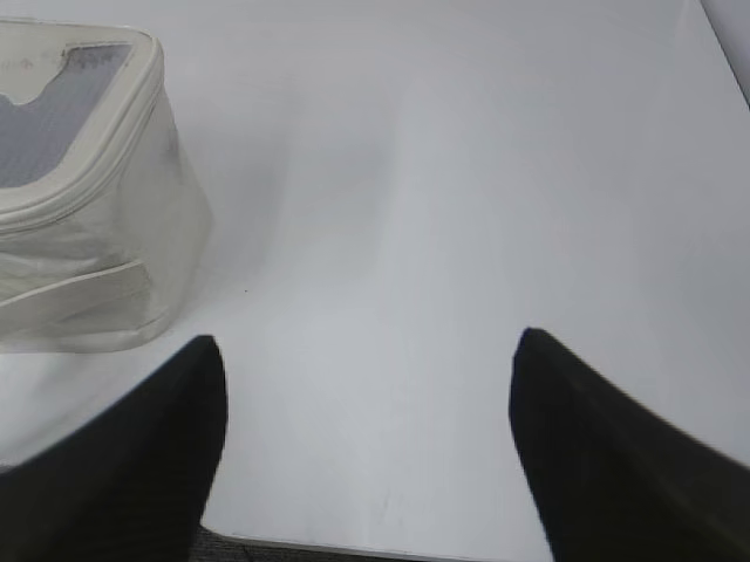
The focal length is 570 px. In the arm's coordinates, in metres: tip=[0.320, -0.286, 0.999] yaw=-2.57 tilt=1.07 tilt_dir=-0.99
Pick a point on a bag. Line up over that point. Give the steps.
Bag: pixel (83, 233)
Spot straight below the gripper: below the image
Error right in the image ~ -0.140 m
Error up in the image ~ 0.130 m
Image right, in the arm's axes = (cos(yaw), sin(yaw)) = (cos(-2.57), sin(-2.57)) = (-0.841, -0.541)
Image up, in the arm's axes = (-sin(yaw), cos(yaw)) = (0.541, -0.841)
Move = error right * image right + error up * image up = -0.140 * (-0.841, -0.541) + 0.130 * (0.541, -0.841) = (0.188, -0.034) m
Goal = tip + move = (0.320, -0.286) + (0.188, -0.034) = (0.508, -0.320) m
Length of the move = sqrt(0.188**2 + (-0.034)**2) = 0.191 m
Lined up before the move (within 0.02 m)? 0.191 >= 0.02, so no
